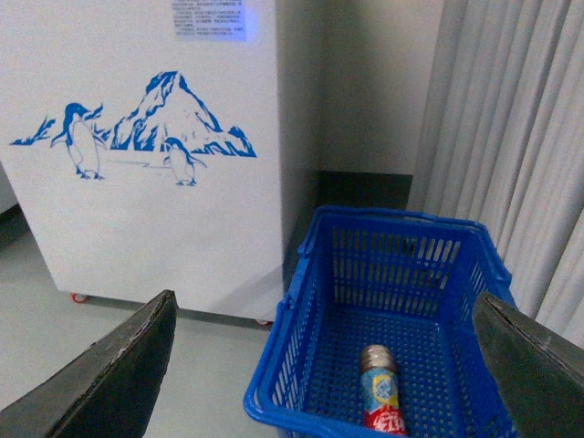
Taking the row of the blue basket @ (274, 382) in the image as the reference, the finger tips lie above it.
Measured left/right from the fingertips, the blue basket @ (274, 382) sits 2.9 cm left.
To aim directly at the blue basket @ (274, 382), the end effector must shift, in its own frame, down.
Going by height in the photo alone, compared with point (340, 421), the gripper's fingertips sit higher.
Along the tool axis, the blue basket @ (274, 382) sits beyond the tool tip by 19.3 cm.
